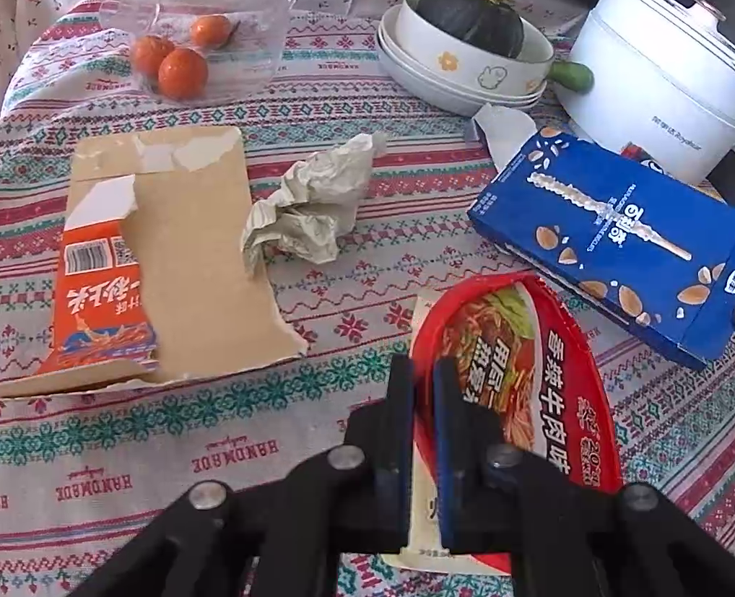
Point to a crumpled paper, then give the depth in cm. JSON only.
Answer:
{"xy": [312, 209], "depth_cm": 23.3}

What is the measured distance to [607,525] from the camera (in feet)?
0.204

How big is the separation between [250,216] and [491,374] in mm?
148

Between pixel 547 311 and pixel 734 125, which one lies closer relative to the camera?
pixel 547 311

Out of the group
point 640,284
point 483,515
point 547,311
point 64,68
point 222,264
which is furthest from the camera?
point 64,68

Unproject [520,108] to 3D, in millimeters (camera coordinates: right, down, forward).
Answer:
(134, -168, 351)

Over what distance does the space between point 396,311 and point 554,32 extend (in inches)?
19.71

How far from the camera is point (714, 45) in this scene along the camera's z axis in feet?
0.795

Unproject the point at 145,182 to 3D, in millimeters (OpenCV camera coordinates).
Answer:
(-132, -64, 232)

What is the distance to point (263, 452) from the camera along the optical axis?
0.612 feet

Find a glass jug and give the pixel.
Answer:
(226,0)

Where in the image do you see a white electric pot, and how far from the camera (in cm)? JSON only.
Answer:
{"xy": [666, 94], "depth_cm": 30.2}

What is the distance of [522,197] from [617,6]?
0.261 metres

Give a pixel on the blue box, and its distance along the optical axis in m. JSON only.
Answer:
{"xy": [616, 231], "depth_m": 0.213}

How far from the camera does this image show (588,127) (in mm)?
383

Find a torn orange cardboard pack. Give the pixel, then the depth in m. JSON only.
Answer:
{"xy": [154, 253], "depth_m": 0.221}

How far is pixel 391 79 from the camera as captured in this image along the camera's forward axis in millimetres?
381

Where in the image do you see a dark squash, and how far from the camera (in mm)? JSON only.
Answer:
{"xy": [461, 14], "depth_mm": 292}

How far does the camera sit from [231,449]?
7.24 inches

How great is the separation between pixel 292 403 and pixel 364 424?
0.115 m

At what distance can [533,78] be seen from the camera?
1.071ft

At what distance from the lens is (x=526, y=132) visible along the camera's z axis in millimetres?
348

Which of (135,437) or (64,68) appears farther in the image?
(64,68)
